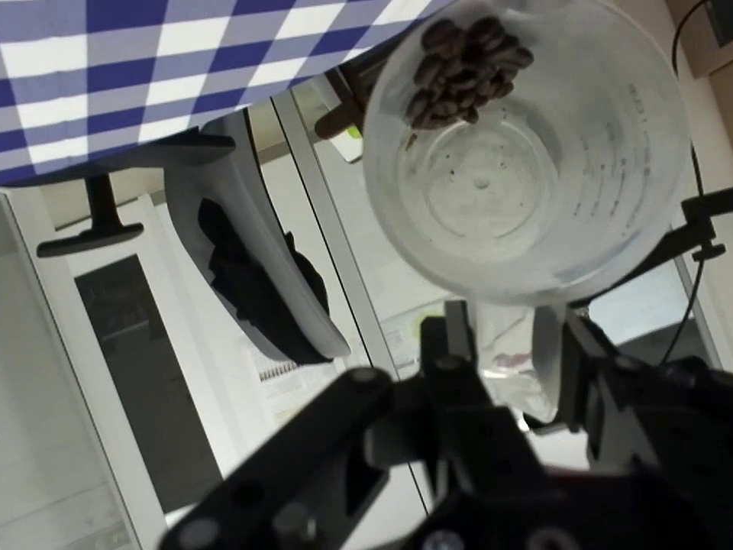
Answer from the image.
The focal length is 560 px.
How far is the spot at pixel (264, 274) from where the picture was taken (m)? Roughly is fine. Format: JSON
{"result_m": 1.2}

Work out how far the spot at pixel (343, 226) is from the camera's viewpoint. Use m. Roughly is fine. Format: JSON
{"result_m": 2.6}

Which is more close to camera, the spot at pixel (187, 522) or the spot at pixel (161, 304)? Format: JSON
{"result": "spot at pixel (187, 522)"}

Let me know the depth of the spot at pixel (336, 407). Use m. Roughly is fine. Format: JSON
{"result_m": 0.1}

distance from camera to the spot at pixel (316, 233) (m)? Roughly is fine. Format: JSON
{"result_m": 2.6}

